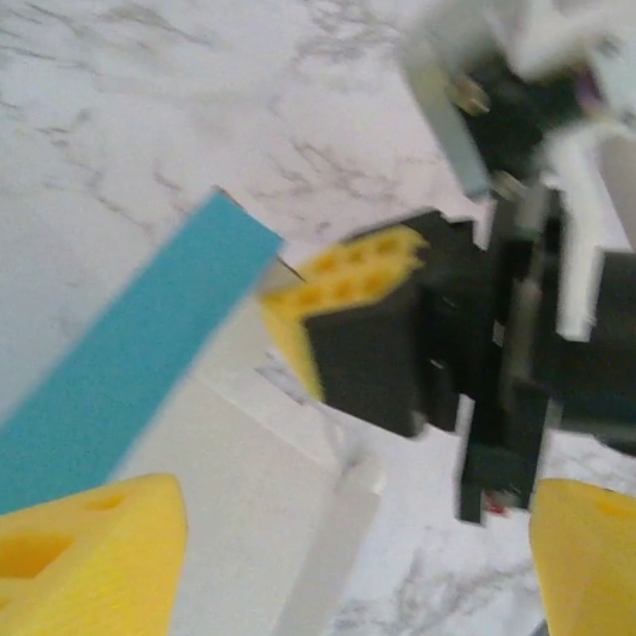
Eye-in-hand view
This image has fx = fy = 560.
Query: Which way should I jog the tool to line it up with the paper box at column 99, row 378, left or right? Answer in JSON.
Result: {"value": "left"}
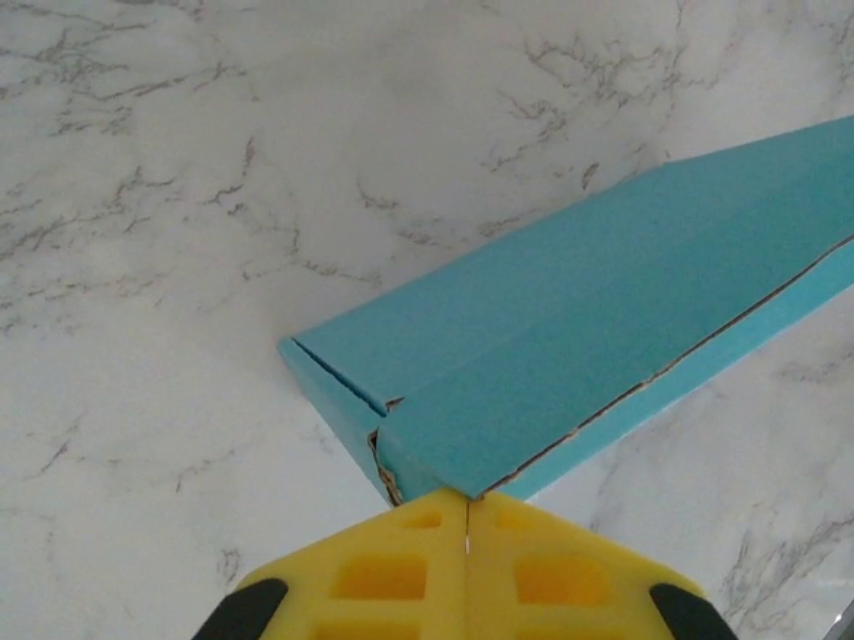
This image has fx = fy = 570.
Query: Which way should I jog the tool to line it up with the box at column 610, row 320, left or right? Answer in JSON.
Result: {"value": "right"}
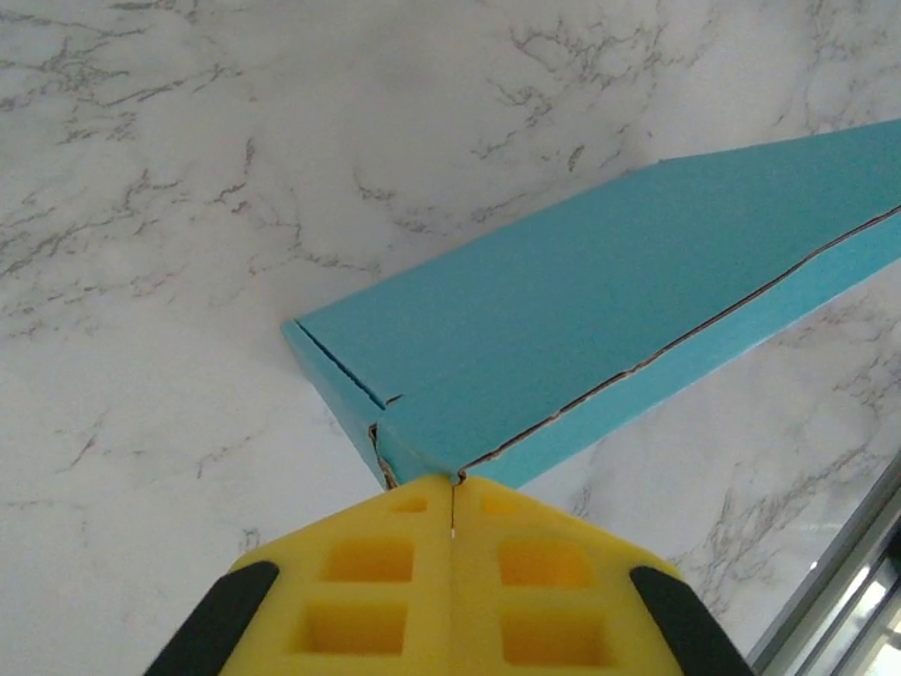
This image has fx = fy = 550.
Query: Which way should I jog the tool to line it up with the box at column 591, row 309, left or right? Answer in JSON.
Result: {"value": "right"}
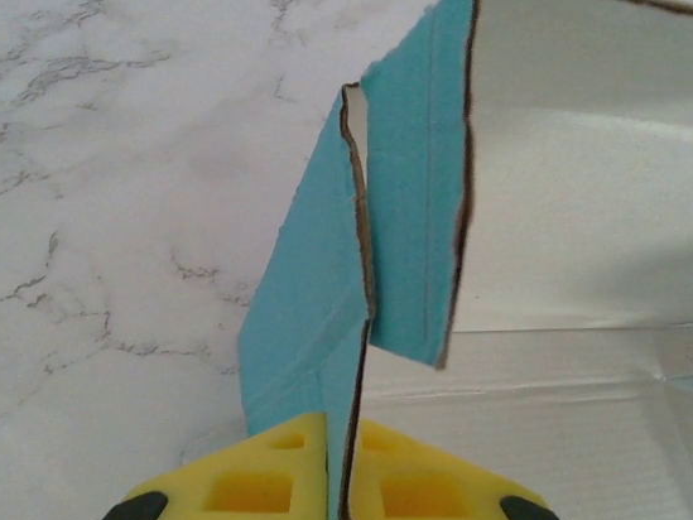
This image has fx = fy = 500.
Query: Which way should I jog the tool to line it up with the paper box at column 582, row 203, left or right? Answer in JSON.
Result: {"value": "right"}
